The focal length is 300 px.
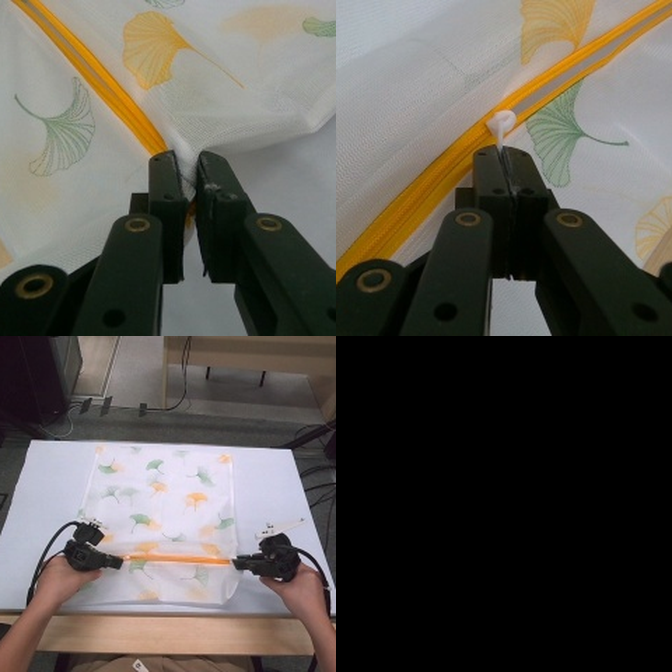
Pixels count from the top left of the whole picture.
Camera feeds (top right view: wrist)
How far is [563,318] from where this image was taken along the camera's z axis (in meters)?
0.067

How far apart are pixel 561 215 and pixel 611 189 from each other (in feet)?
0.339

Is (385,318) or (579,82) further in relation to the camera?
(579,82)

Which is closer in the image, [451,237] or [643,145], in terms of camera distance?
[451,237]

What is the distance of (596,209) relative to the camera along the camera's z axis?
163 millimetres

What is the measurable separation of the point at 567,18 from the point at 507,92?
6.3cm

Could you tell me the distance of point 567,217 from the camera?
76 mm

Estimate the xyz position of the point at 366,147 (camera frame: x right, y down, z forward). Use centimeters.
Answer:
(-4.4, -0.7, 9.2)

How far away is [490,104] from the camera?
0.127 meters

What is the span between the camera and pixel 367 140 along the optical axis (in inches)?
3.65

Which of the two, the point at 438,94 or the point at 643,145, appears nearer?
the point at 438,94

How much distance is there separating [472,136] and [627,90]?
4.63 inches

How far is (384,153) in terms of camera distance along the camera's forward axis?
0.095 metres

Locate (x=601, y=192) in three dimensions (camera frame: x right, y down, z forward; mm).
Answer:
(51, 13, 167)

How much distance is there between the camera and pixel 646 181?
18.3 cm

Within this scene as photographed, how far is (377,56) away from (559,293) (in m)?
0.108

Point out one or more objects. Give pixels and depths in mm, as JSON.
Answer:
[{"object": "orange track", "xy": [592, 48], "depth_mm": 180}]

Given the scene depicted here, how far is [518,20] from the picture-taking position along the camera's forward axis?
150 mm
